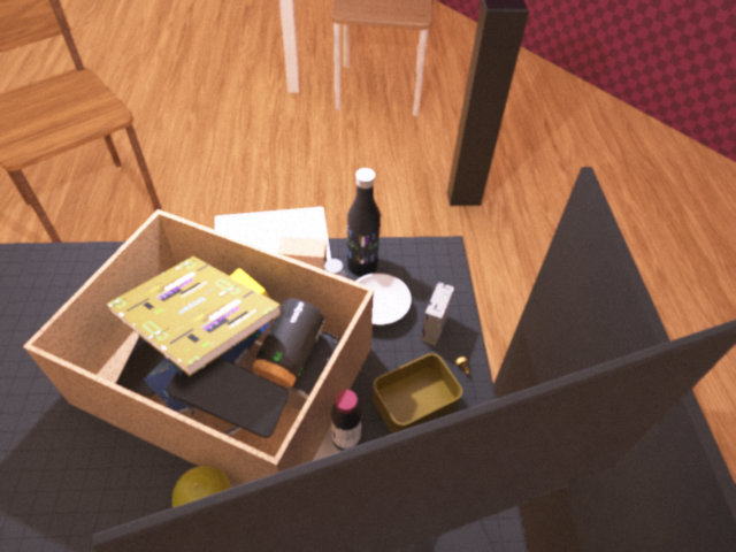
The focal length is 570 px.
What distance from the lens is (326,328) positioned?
100.7 centimetres

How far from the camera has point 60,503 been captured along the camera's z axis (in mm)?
826

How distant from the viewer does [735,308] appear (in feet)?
6.841

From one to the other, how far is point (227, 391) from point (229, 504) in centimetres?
43.8

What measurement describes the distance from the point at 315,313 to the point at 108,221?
1711 mm

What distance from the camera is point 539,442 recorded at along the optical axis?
0.529 m

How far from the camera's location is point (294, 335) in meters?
0.855

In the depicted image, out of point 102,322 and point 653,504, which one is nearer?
point 653,504

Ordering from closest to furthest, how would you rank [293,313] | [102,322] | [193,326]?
[193,326]
[293,313]
[102,322]

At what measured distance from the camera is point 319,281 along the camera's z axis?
91.0 cm

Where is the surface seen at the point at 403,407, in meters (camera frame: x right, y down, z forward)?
(0.057, 0.214, 0.933)

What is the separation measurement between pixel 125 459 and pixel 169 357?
220 millimetres

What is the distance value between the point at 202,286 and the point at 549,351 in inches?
30.13

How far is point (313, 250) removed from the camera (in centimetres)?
106.6

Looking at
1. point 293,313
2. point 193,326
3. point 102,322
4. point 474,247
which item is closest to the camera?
point 193,326

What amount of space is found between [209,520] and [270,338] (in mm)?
473

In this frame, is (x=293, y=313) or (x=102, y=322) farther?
(x=102, y=322)

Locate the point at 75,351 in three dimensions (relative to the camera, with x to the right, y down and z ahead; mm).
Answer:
(-453, 117, 886)

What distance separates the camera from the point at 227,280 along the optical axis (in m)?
0.886

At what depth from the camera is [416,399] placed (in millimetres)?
942

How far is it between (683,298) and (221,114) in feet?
7.047

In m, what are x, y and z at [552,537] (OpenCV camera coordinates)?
(0.405, 0.574, 1.255)
